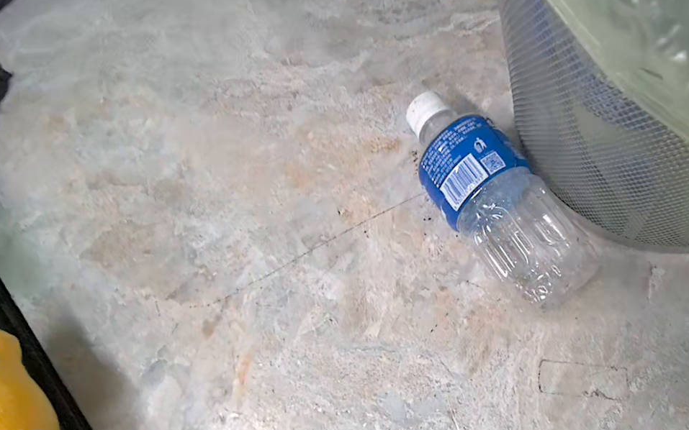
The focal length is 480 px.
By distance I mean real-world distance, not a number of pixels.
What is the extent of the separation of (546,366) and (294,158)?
0.800 feet

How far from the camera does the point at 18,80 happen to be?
0.555 m

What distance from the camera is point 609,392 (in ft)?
0.884

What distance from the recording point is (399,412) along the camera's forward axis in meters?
0.314

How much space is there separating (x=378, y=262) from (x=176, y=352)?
0.156m

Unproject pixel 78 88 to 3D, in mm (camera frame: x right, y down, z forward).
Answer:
(-236, -110, 524)

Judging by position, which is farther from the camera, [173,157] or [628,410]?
[173,157]

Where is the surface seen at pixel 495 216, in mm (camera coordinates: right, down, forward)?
(90, 1, 273)

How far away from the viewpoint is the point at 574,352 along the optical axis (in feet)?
0.933

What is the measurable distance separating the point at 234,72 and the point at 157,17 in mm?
117

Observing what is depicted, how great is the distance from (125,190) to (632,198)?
1.304 feet

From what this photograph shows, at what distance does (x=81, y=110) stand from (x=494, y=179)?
15.77 inches

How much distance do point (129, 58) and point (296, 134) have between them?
0.199 m

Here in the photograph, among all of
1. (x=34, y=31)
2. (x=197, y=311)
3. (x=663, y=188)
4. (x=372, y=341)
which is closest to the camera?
(x=663, y=188)

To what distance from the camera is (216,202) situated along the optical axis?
42.3cm

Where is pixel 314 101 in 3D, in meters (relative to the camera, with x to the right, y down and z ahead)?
(-0.020, -0.090, 0.427)

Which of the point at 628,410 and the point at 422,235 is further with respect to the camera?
the point at 422,235

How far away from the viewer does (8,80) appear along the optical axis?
55.8cm

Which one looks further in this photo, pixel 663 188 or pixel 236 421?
pixel 236 421

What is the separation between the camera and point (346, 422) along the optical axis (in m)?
0.324

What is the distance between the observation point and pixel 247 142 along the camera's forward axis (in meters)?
0.434

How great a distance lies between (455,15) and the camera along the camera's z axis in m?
0.408

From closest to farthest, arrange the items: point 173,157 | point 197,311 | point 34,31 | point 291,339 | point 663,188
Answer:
point 663,188 → point 291,339 → point 197,311 → point 173,157 → point 34,31
